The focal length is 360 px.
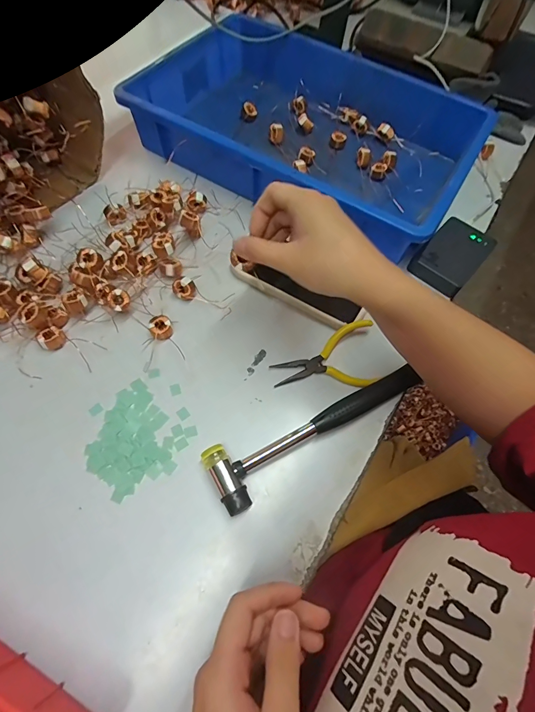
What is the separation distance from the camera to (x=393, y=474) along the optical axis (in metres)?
0.460

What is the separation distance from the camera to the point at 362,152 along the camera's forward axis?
0.507 m

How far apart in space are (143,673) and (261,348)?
0.287m

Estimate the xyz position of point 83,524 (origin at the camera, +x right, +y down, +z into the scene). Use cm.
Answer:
(-15.5, 14.3, 30.5)

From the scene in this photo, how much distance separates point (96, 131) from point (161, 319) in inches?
10.14

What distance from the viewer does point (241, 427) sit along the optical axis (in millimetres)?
355

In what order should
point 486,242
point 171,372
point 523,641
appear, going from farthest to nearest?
point 486,242 → point 171,372 → point 523,641

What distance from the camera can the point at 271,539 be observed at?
0.311 meters

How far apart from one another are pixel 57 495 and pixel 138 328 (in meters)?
0.175

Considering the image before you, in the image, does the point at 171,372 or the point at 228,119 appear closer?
the point at 171,372

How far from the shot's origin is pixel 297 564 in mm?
305

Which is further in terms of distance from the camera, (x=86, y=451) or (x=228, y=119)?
(x=228, y=119)

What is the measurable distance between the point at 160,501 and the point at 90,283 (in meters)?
0.234

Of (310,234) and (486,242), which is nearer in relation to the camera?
(310,234)

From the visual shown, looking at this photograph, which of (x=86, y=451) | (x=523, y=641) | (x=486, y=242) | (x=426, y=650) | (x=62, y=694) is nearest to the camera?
(x=523, y=641)

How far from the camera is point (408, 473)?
1.530 ft

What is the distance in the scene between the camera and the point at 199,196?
17.74 inches

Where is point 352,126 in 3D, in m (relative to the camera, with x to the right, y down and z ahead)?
(0.127, -0.343, 0.539)

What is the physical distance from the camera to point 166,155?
486 millimetres

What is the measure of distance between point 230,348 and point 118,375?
0.389 feet

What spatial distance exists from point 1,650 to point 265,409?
266mm

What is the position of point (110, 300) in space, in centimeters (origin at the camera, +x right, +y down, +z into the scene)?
(-16.3, -5.8, 37.6)

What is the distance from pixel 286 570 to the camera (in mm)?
303
